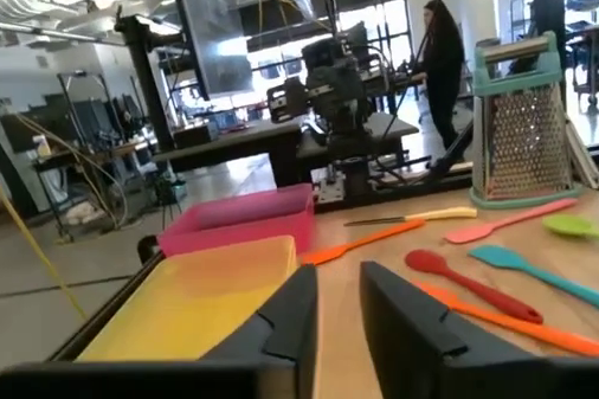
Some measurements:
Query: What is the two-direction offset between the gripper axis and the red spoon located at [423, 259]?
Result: It's 149 millimeters right and 176 millimeters down.
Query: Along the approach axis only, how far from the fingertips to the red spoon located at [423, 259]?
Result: 349 millimeters in the pointing direction.
